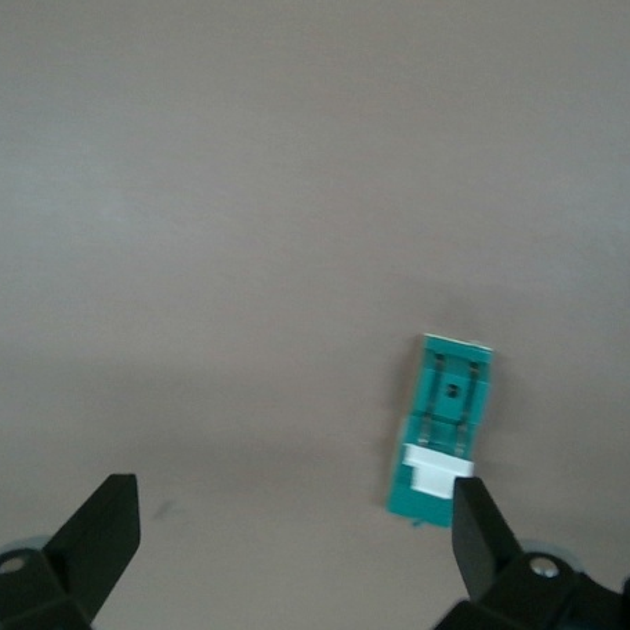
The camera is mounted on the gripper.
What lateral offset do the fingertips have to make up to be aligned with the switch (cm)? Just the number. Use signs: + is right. +8.0
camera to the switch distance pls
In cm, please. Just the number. 33.5
